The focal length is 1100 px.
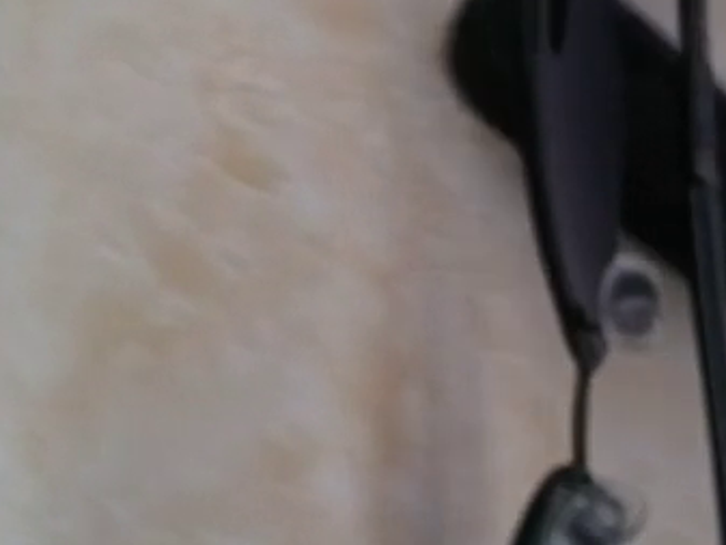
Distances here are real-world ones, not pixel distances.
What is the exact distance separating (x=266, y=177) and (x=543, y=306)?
9.1 centimetres

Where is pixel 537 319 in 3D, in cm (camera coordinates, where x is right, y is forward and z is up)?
(4.9, 30.7, -1.4)

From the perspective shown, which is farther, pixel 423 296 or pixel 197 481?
pixel 423 296

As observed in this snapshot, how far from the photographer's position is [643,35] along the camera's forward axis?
342 millimetres

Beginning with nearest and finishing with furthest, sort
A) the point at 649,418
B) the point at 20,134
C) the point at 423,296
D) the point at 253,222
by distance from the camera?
the point at 20,134 < the point at 253,222 < the point at 423,296 < the point at 649,418

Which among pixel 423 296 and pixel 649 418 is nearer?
pixel 423 296

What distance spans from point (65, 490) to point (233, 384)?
4.7 cm

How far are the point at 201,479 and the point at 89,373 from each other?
0.032 meters

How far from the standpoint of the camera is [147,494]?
0.728 feet

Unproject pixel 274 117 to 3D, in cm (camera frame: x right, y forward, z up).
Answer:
(-2.3, 28.4, 4.0)

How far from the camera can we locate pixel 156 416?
230 mm

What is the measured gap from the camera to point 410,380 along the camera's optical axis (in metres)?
0.273

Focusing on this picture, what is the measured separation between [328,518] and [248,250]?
0.215 ft

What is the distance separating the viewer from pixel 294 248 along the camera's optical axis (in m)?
0.270

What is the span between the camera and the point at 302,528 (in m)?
0.238

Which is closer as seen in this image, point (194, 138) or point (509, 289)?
point (194, 138)

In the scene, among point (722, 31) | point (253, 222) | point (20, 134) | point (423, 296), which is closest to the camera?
point (20, 134)

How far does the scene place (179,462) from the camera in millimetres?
229

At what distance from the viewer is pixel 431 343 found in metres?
0.281

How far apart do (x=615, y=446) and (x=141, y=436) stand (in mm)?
140

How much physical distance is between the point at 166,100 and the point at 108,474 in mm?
96

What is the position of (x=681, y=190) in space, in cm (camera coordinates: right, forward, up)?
(9.7, 32.3, 2.4)

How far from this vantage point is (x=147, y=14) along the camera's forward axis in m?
0.275
